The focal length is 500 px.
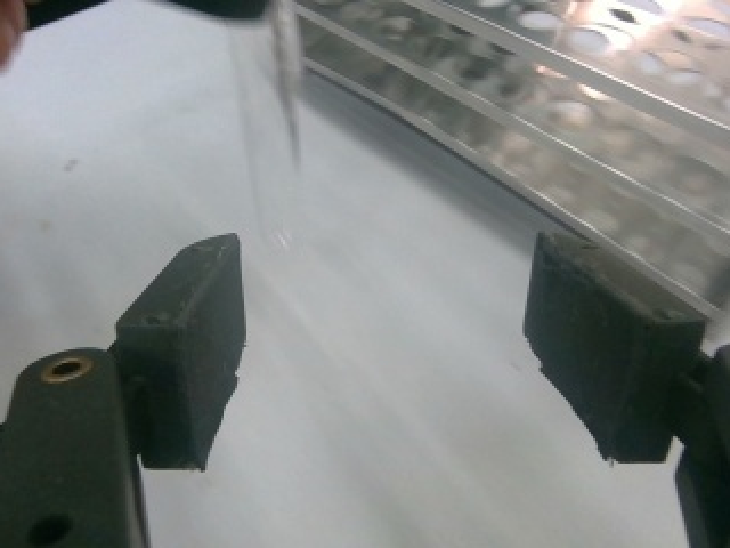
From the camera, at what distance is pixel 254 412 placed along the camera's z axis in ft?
0.561

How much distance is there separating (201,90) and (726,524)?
292 millimetres

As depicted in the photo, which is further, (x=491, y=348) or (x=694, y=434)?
(x=491, y=348)

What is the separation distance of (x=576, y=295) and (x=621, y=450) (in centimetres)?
2.6

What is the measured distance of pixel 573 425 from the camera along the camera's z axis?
0.541 ft

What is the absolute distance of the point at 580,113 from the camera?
0.184m

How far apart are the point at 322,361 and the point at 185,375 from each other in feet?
0.365

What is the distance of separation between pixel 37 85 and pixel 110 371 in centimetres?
30.2

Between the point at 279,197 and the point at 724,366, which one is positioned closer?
the point at 724,366

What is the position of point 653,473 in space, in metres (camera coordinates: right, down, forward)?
(0.090, 0.062, 0.156)

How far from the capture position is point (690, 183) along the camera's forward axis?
0.537 ft

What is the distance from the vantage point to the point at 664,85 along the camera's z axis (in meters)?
0.149

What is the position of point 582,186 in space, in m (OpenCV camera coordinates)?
(0.085, -0.034, 0.195)

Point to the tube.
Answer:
[268, 138]

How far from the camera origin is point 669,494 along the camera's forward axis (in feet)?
0.499

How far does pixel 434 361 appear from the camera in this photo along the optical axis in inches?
7.09

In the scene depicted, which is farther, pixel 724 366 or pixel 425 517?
pixel 425 517

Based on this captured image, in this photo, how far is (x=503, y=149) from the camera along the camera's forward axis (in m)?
0.214
